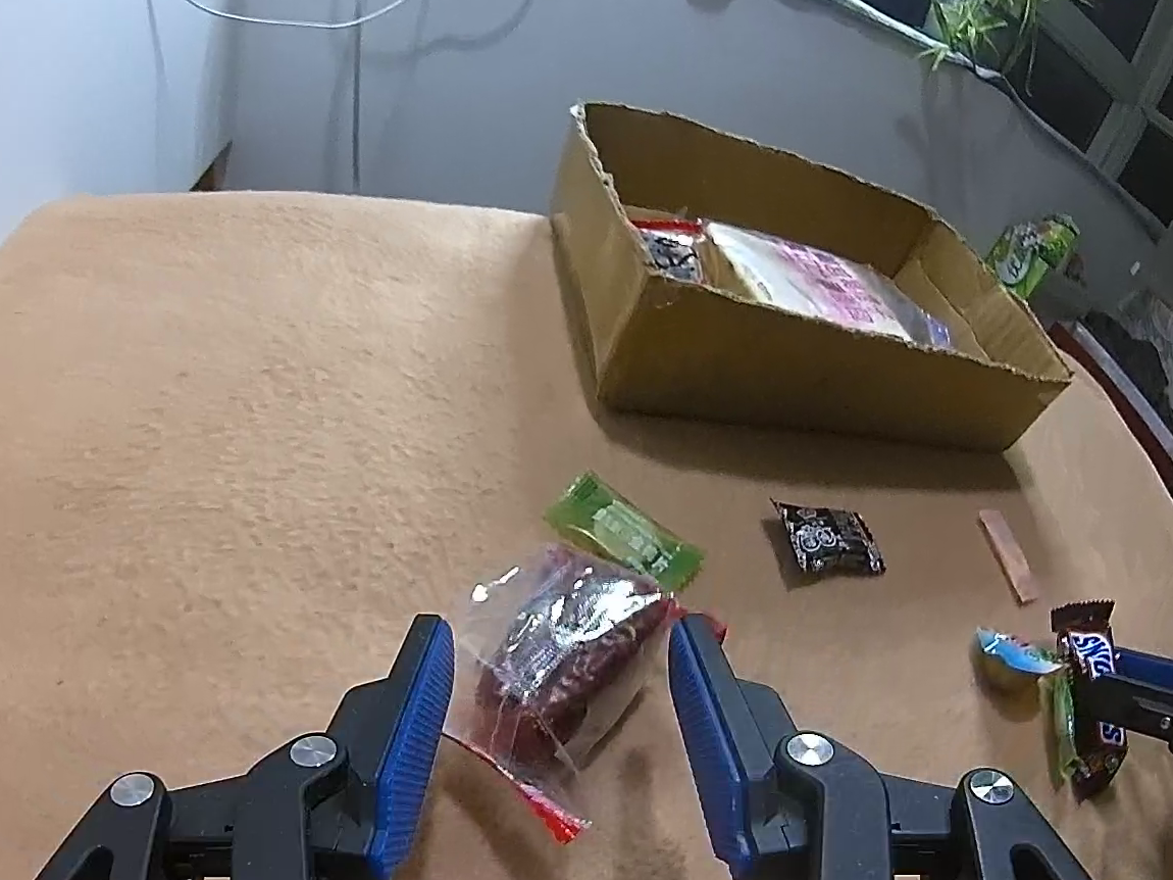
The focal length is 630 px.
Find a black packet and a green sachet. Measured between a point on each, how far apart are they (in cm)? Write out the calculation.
Black packet: pixel (826, 539), depth ≈ 20.2 cm
Green sachet: pixel (625, 529), depth ≈ 19.0 cm
Gap in the image plane ≈ 7.2 cm
Depth gap = 20.2 − 19.0 = 1.2 cm
Straight-line distance = √(gap in the image plane² + depth gap²) = √(7.2² + 1.2²) = 7.3 cm
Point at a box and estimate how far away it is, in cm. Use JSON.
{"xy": [788, 384], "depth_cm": 21.8}
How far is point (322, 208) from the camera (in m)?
0.270
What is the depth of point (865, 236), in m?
0.354
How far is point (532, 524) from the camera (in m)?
0.187
